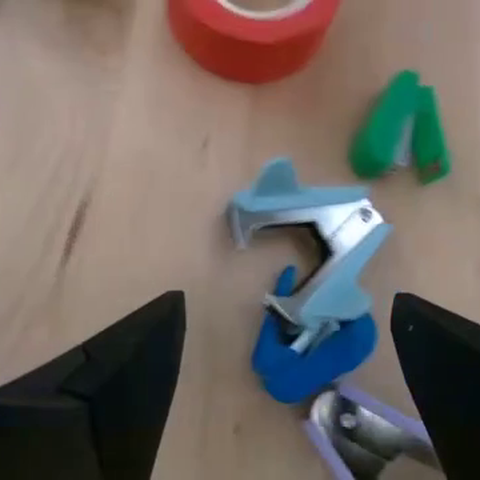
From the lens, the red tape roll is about 139 millimeters away.
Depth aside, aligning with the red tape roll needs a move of 10 millimeters to the left and 72 millimeters up.
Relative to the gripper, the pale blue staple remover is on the right.
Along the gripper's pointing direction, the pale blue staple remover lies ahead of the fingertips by 30 millimeters.
